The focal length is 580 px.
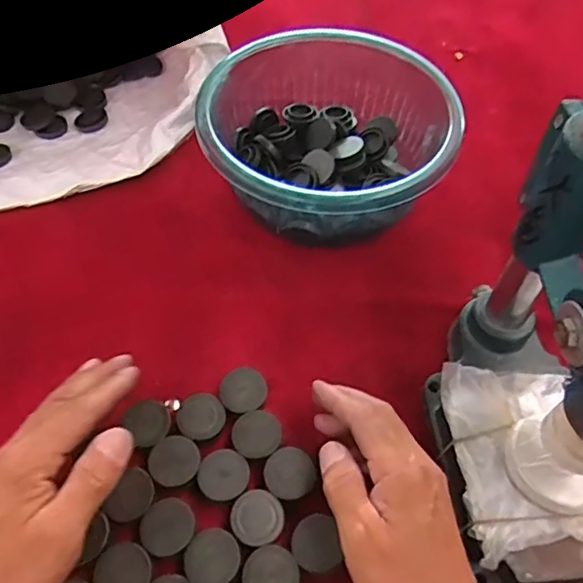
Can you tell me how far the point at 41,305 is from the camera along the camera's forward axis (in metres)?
0.455

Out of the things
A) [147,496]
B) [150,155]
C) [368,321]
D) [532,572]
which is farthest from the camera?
[150,155]

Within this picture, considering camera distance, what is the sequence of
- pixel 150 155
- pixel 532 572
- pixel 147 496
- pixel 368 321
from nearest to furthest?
pixel 532 572
pixel 147 496
pixel 368 321
pixel 150 155

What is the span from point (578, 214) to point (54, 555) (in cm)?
31.0

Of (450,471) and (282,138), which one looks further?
(282,138)

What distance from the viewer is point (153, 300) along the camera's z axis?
17.89 inches

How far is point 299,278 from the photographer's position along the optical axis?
18.73 inches

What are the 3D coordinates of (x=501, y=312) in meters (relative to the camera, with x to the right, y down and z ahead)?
(0.144, 0.015, 0.394)

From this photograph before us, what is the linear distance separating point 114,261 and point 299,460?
22.3 centimetres

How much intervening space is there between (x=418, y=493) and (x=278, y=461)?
103mm

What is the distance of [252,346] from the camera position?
0.443m

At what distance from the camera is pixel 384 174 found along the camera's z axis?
0.520m

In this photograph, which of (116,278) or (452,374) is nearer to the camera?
(452,374)

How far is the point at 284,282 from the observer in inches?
18.61

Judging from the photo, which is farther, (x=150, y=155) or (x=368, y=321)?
(x=150, y=155)

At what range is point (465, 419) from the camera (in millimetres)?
373

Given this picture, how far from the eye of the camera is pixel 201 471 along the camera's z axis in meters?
0.371

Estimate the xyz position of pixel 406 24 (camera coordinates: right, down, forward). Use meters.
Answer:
(0.143, -0.330, 0.715)

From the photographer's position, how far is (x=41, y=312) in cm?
45.1

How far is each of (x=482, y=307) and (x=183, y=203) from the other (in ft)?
0.868

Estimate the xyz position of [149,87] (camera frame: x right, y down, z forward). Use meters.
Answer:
(-0.154, -0.221, 0.626)

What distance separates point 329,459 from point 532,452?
12.2cm

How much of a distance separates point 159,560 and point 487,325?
26.2 centimetres
